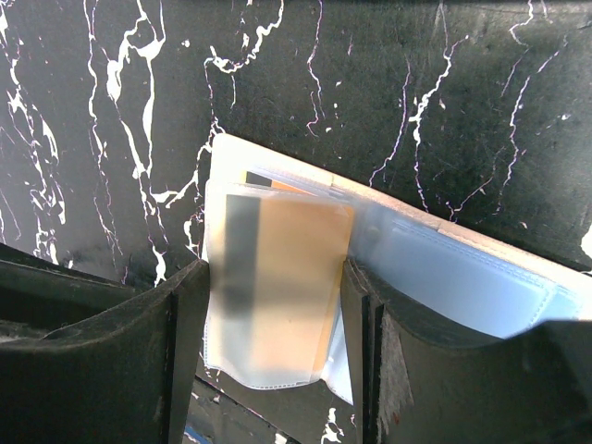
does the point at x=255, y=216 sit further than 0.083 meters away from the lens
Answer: Yes.
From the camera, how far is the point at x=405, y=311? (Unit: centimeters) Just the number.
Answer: 8.8
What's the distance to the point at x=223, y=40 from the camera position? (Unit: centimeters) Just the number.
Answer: 14.7
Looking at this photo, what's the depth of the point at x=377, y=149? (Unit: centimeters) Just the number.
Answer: 13.1
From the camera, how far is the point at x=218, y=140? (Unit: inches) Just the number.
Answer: 6.5
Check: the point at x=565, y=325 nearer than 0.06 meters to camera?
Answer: Yes.
